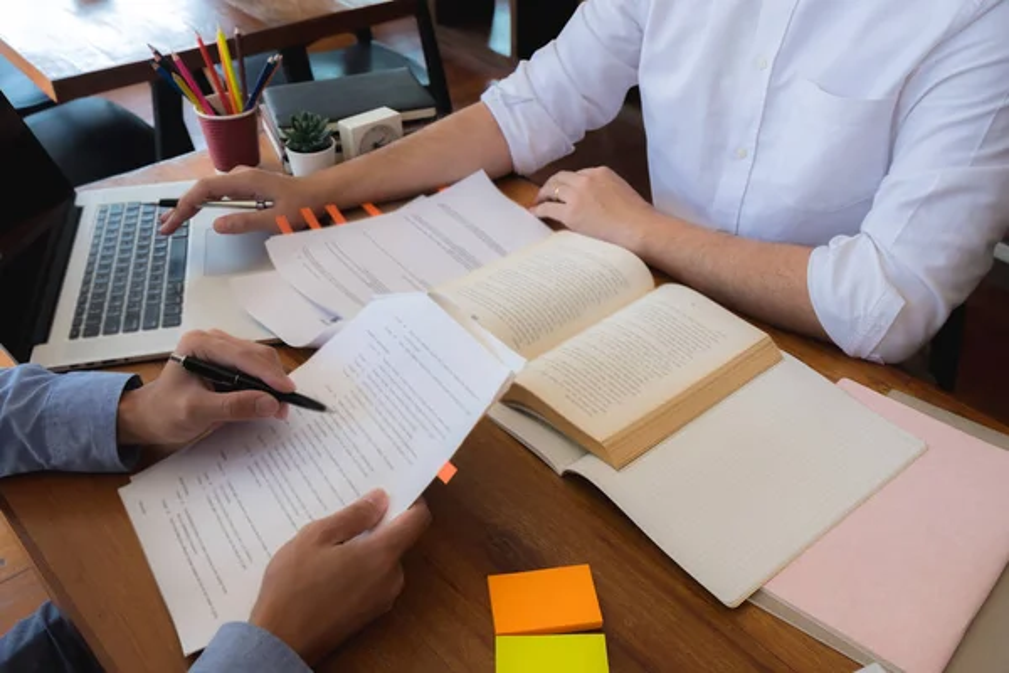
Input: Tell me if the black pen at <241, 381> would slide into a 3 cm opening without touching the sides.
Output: Yes
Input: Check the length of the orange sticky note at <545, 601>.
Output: Around 7.3 cm, longest side.
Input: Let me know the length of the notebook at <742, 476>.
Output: 28.3 cm or so.
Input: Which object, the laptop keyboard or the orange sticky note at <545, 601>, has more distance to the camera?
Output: It's the laptop keyboard.
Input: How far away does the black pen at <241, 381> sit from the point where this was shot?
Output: Estimated at 89.0 cm.
